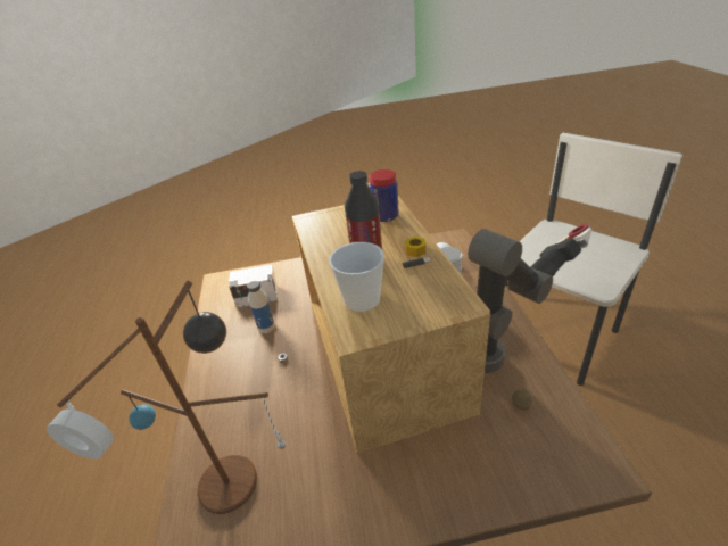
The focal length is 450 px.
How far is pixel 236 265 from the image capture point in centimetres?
276.1

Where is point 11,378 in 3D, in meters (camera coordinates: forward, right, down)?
(2.170, -1.707, 0.510)

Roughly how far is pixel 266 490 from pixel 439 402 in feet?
1.149

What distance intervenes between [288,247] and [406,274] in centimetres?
212.4

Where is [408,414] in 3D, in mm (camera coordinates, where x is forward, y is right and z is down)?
(820, 82, 259)

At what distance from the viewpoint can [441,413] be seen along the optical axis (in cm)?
84.8

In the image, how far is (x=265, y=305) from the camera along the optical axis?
1.088 meters

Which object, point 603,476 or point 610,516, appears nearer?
point 603,476

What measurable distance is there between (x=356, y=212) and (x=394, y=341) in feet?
0.764

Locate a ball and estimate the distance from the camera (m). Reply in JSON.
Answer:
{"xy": [522, 399], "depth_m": 0.864}

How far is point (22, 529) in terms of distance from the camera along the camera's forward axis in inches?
61.99

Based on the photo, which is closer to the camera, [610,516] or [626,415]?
[610,516]

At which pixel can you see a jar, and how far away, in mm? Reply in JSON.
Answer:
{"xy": [386, 193], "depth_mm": 940}

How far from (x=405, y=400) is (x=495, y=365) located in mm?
261

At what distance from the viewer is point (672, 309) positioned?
2120 mm

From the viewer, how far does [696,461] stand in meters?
1.544

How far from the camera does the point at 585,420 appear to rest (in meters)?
0.856

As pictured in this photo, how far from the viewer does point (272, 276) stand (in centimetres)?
119.9

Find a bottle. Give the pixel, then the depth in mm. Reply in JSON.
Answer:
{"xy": [362, 212], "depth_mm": 771}

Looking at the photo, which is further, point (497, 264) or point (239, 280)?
point (239, 280)
